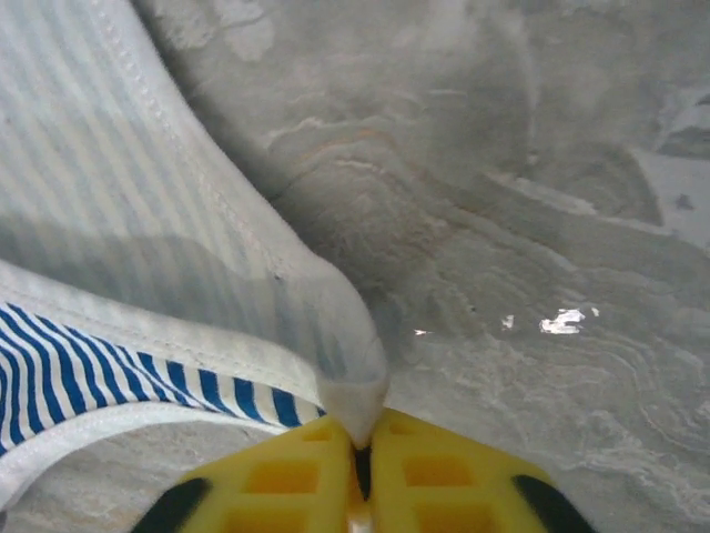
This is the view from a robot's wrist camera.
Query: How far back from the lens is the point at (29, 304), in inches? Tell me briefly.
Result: From where the picture was taken, the point at (29, 304) is about 5.3 in away.
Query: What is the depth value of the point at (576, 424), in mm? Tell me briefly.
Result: The point at (576, 424) sits 114 mm from the camera.
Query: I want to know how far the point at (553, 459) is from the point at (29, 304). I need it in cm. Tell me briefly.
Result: Measured point to point, the point at (553, 459) and the point at (29, 304) are 16.3 cm apart.
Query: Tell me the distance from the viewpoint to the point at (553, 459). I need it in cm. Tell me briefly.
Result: The distance between the lens and the point at (553, 459) is 11.9 cm.
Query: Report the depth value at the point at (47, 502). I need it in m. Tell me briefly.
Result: The point at (47, 502) sits 0.184 m from the camera.
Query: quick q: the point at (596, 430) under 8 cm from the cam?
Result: no
